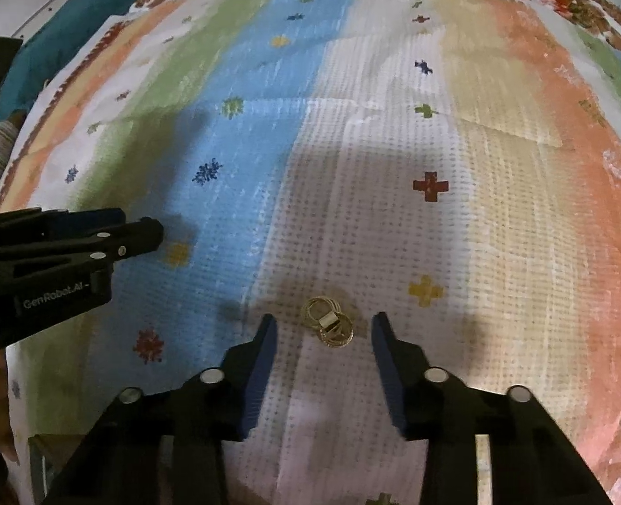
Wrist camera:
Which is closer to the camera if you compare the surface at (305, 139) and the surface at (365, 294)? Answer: the surface at (365, 294)
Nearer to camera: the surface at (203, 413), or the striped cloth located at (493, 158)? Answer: the surface at (203, 413)
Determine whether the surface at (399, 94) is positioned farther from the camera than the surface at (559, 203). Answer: yep
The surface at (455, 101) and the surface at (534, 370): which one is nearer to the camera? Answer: the surface at (534, 370)
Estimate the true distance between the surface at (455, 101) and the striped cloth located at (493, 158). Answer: 55 millimetres
